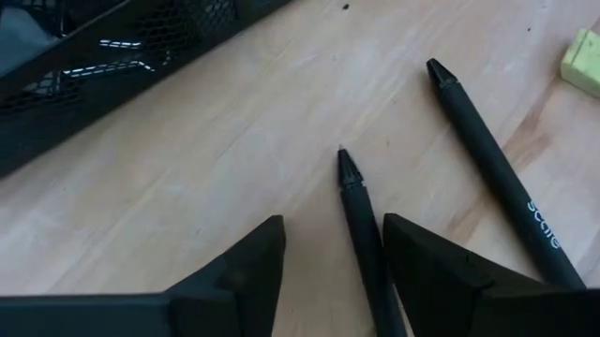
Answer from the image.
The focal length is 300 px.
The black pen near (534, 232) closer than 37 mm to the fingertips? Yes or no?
No

